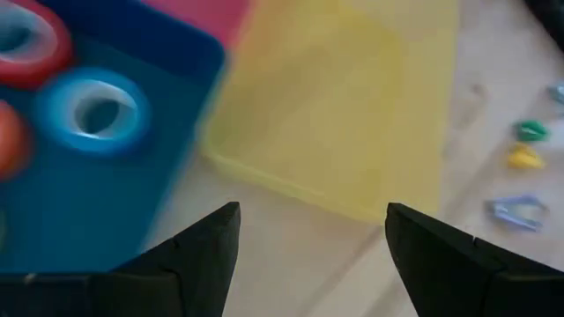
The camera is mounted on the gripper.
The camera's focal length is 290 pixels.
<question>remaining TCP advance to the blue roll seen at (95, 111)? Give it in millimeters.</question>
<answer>124 millimeters</answer>
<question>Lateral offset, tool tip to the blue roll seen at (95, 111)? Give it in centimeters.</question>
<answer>left by 15.8 centimeters</answer>
